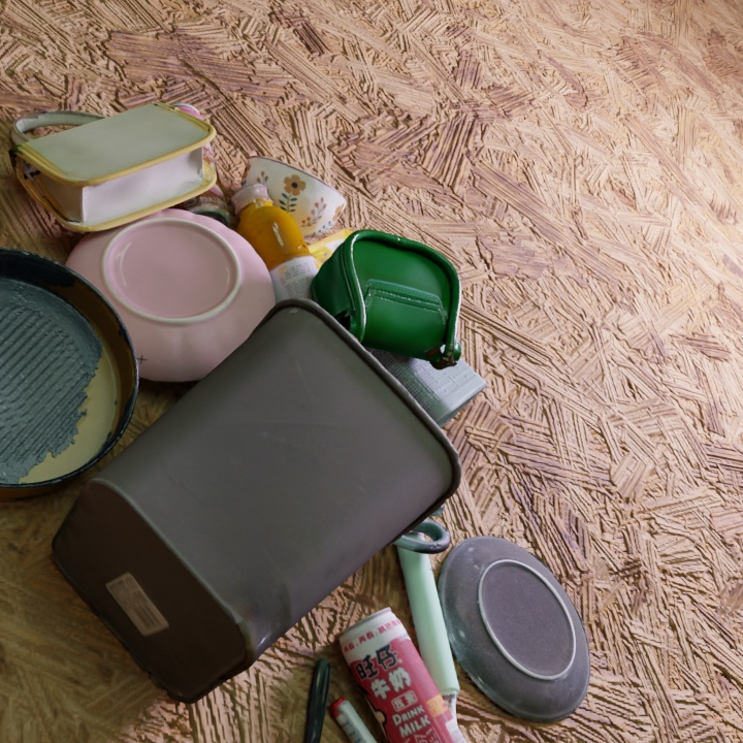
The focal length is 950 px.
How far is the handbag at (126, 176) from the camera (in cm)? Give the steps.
Edges: (10, 153), (215, 136)
Real span ≈ 19.2 cm
Apparent span = √((215 − 10)² + (153 − 136)²) = 206 px
Depth = focal length × real span ÷ apparent span = 950 × 19.2 ÷ 206 = 88.5 cm
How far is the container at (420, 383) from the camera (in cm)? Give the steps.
Edges: (370, 349), (443, 426)
Real span ≈ 10.4 cm
Apparent span = √((443 − 370)² + (426 − 349)²) = 106 px
Depth = focal length × real span ÷ apparent span = 950 × 10.4 ÷ 106 = 93.2 cm
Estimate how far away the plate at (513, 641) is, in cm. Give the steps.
Edges: (468, 539), (560, 720)
Real span ≈ 18.7 cm
Apparent span = √((560 − 468)² + (720 − 539)²) = 203 px
Depth = focal length × real span ÷ apparent span = 950 × 18.7 ÷ 203 = 87.5 cm
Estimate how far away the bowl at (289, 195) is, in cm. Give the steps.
Edges: (249, 157), (333, 224)
Real span ≈ 11.3 cm
Apparent span = √((333 − 249)² + (224 − 157)²) = 107 px
Depth = focal length × real span ÷ apparent span = 950 × 11.3 ÷ 107 = 100.3 cm
